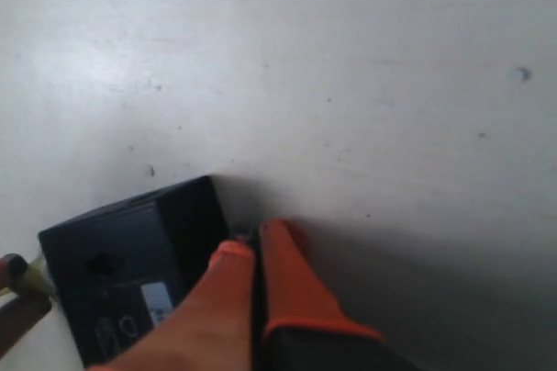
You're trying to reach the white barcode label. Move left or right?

Left.

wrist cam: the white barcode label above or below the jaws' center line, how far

0.4 centimetres down.

